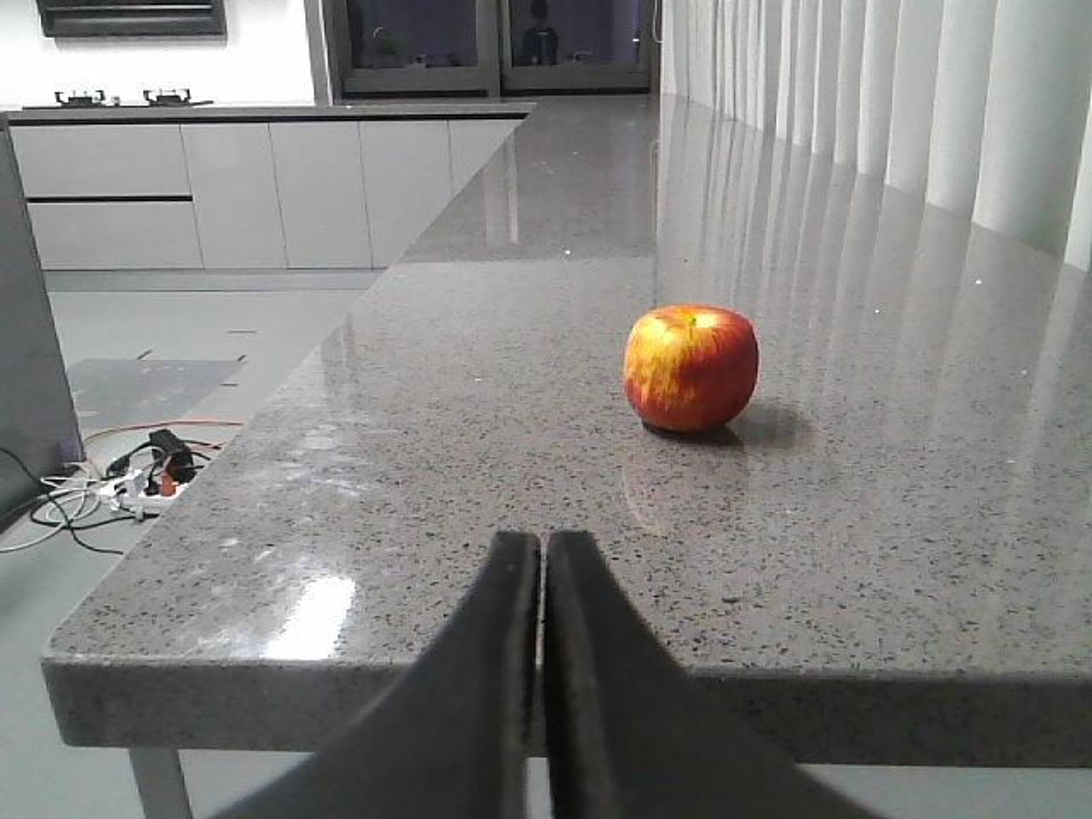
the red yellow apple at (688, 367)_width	70 millimeters.
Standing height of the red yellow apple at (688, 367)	62 millimeters.
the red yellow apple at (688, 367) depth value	429 millimeters.
